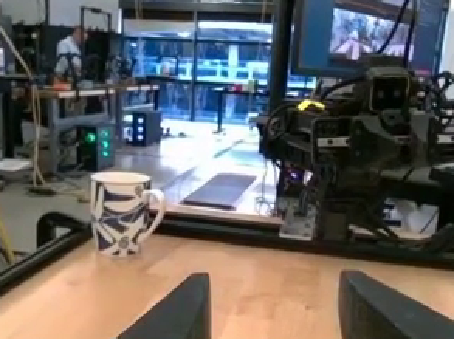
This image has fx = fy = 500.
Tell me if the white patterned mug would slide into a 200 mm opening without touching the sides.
yes
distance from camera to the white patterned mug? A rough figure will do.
~658 mm
